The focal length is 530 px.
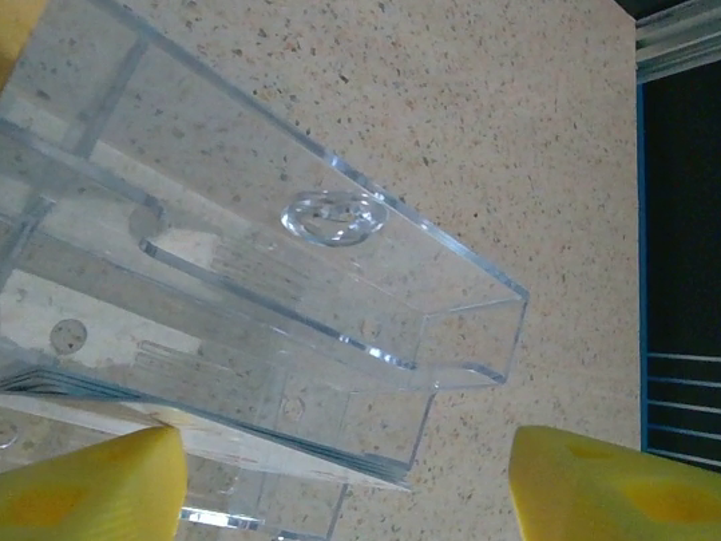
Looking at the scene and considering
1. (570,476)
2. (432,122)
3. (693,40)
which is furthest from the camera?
(693,40)

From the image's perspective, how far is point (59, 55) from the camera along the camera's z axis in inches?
5.88

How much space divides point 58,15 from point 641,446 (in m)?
0.464

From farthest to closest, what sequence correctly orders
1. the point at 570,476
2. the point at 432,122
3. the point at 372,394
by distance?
the point at 432,122, the point at 372,394, the point at 570,476

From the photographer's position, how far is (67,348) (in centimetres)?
14.8

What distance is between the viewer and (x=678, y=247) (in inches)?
17.11

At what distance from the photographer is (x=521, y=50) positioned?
1.045 ft

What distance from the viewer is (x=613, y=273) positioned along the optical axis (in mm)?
384

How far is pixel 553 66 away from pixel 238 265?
26.6 centimetres

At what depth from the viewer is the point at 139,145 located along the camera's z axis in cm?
15.8

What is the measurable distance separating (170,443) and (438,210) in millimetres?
196

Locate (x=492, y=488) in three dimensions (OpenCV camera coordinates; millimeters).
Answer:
(69, 113, 277)

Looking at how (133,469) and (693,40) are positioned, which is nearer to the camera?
(133,469)

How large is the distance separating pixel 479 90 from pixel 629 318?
0.726 feet

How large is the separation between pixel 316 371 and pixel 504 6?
0.244m

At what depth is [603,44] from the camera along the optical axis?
1.300ft

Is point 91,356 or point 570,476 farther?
point 91,356

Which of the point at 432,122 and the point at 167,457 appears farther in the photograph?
the point at 432,122

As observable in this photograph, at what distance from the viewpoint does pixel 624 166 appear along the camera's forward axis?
40.9 cm

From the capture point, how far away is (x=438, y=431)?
0.826 feet

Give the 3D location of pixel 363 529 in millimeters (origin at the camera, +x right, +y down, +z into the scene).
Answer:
(1, 107, 218)

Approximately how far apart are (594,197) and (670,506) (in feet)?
1.092

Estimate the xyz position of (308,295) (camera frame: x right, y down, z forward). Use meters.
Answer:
(-0.021, 0.010, 0.205)
